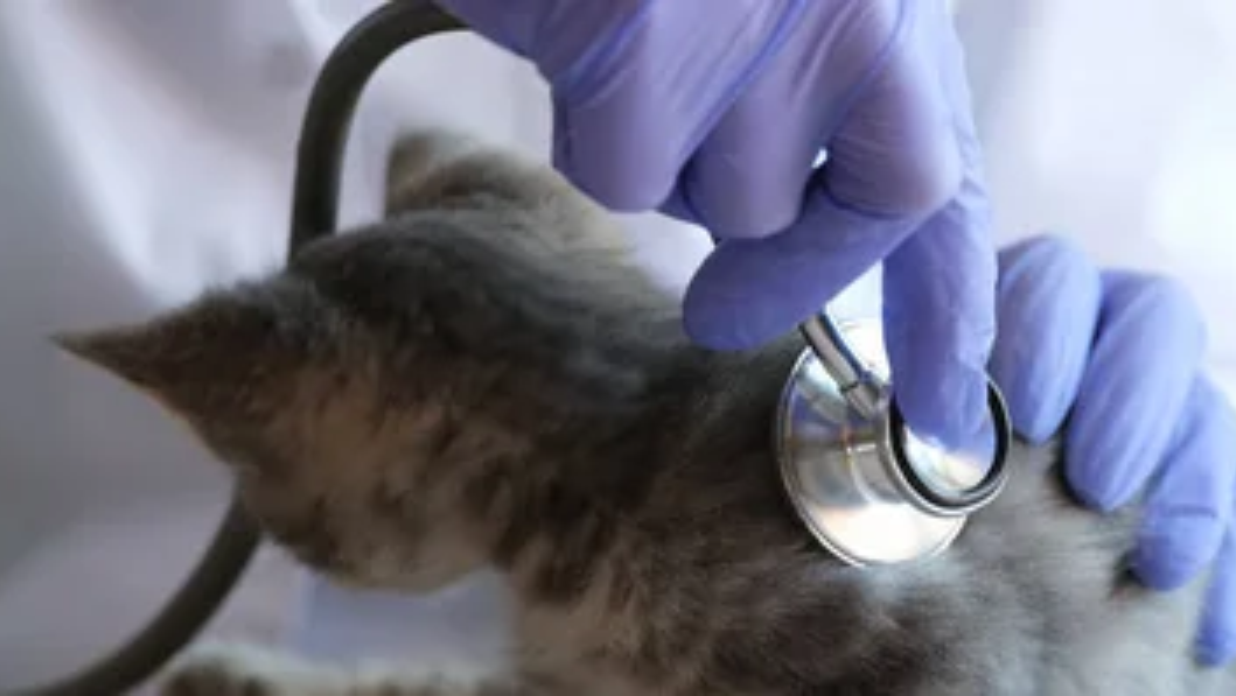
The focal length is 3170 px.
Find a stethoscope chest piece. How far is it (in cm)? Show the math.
Location: (873, 456)
Endpoints: (800, 354), (943, 550)
Size in pixels = √((943 - 800)² + (550 - 354)²) = 243 px
Real size ≈ 4.5 cm
Depth = focal length · real size / size in pixels = 3170 · 4.5 / 243 = 58.7 cm
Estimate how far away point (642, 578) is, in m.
0.608
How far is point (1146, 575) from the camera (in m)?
0.645
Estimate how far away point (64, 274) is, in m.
0.759
